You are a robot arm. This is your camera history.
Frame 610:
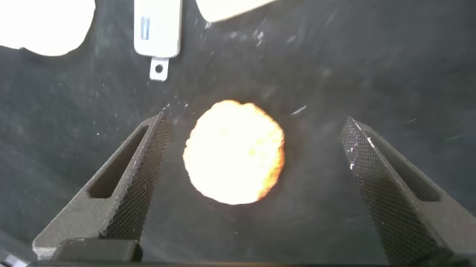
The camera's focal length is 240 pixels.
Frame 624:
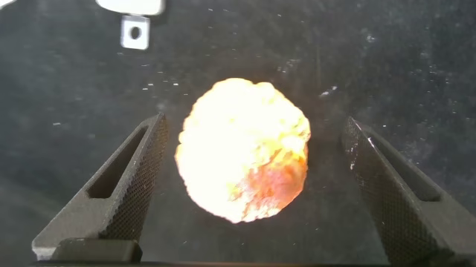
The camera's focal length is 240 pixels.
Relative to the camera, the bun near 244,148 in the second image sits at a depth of 111mm.
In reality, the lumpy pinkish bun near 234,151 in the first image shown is 76mm wide.
